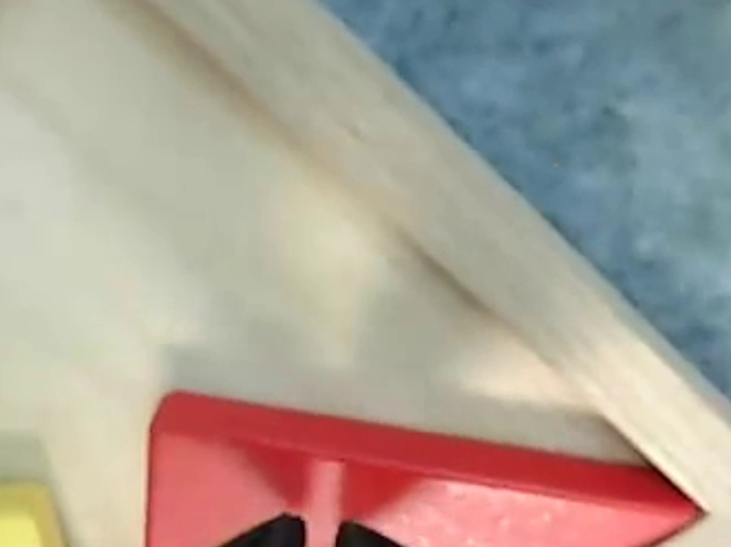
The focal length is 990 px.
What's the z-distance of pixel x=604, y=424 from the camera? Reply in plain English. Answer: It's about 12 centimeters away.
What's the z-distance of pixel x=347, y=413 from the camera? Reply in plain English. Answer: It's about 13 centimeters away.
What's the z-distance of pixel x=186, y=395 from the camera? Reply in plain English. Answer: It's about 13 centimeters away.
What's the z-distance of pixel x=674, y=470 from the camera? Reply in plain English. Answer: It's about 12 centimeters away.
